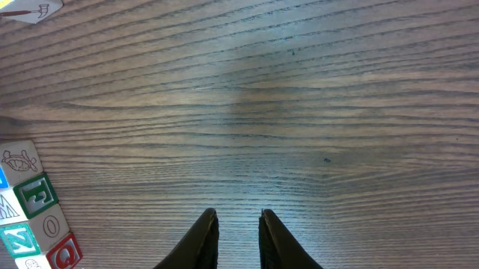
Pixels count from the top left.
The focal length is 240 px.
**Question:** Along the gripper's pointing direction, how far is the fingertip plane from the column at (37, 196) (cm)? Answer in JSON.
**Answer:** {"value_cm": 8.7}

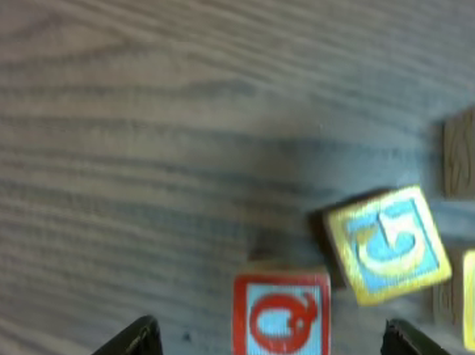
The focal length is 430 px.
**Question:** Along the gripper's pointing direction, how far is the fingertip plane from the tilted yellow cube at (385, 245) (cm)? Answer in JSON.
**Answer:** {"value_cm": 3.6}

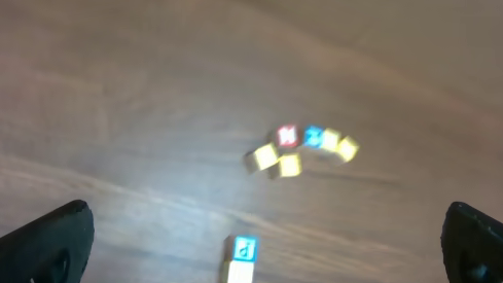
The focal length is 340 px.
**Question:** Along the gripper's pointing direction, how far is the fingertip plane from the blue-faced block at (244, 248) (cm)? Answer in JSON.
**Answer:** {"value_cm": 23.2}

